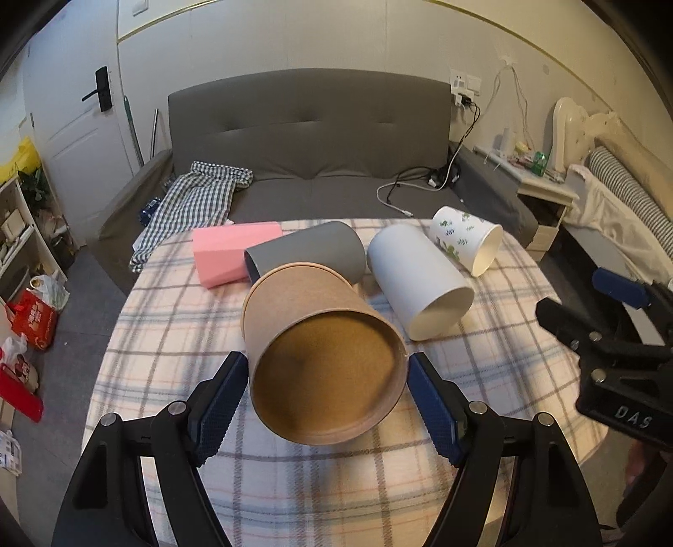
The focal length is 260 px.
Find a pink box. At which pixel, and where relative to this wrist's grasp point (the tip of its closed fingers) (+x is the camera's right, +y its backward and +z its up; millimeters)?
[235,253], offset (-90, -115, 70)

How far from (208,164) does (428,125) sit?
2.925 feet

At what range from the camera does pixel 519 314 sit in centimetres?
24.7

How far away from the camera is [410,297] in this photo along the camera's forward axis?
200 mm

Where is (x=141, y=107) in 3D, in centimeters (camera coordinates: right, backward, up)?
(-84.5, -72.6, 82.3)

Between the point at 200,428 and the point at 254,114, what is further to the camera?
the point at 254,114

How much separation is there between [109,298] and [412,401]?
135.2 centimetres

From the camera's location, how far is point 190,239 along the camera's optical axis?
341mm

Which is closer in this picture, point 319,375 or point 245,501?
point 319,375

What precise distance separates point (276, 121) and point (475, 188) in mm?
774

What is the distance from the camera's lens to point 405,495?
0.135m

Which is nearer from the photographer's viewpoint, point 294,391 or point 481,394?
point 294,391

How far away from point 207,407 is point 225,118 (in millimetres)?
1056

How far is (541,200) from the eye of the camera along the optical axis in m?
0.984

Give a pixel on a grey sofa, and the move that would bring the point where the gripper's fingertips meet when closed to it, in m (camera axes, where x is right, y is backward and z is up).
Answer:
(311, 139), offset (-0.057, -0.732, 0.597)

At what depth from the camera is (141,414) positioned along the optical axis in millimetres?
168

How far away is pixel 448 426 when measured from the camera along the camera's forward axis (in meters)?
0.067

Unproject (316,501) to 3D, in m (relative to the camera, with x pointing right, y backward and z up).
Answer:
(-0.007, -0.135, -0.149)

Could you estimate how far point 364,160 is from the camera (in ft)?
3.010

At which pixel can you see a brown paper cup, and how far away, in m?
(311, 337), 0.107 m
